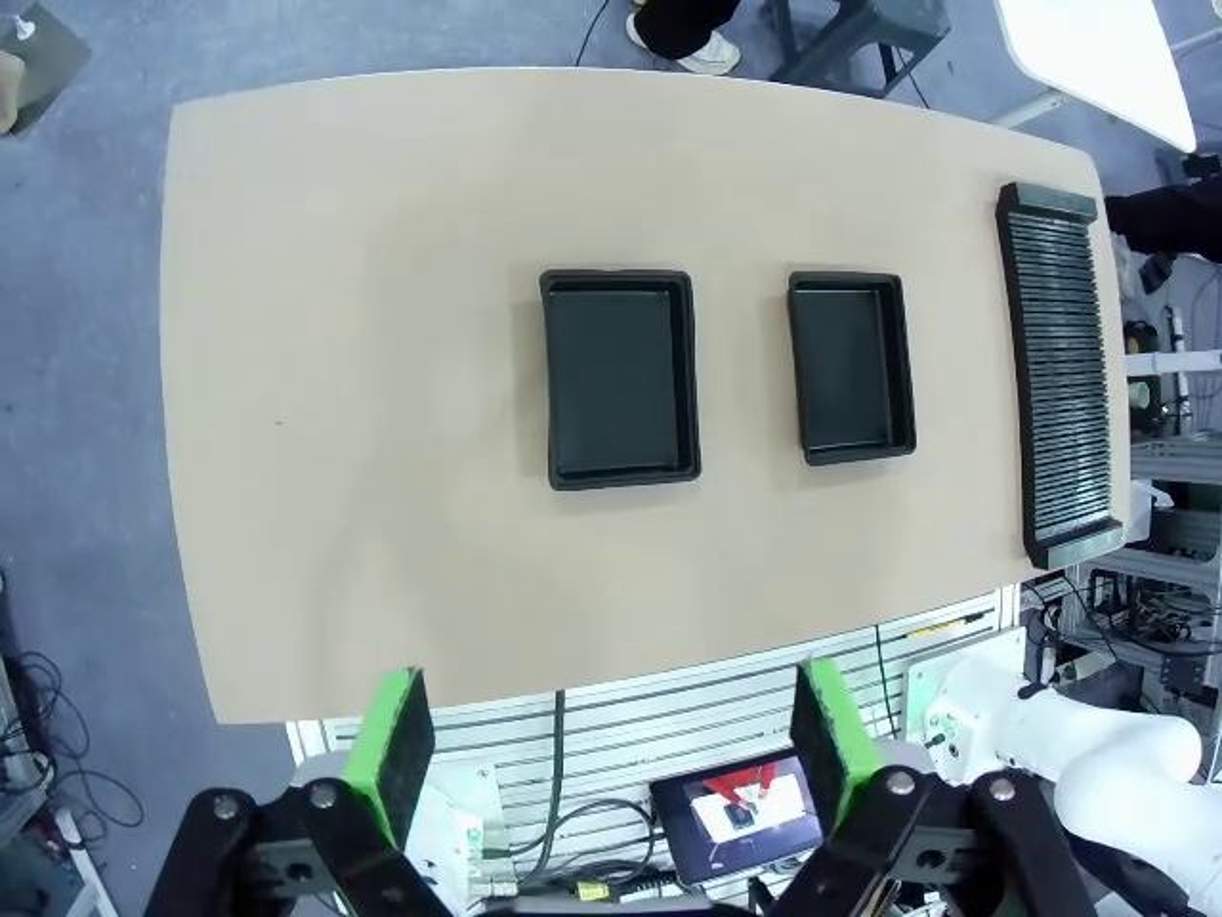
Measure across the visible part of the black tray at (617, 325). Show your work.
True span ≈ 13.2 cm
Edge pixels: (548, 381), (693, 375)
Span in pixels = √((693 − 548)² + (381 − 375)²) = 145 px
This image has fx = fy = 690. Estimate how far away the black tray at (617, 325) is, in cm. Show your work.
Distance = focal length × true span ÷ span in pixels = 690 × 13.2 ÷ 145 = 62.8 cm
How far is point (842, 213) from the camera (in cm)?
67.3
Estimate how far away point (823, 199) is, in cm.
66.7
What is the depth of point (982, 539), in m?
0.748
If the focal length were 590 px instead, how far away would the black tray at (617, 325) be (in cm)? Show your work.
Distance = focal length × true span ÷ span in pixels = 590 × 13.2 ÷ 145 = 53.7 cm
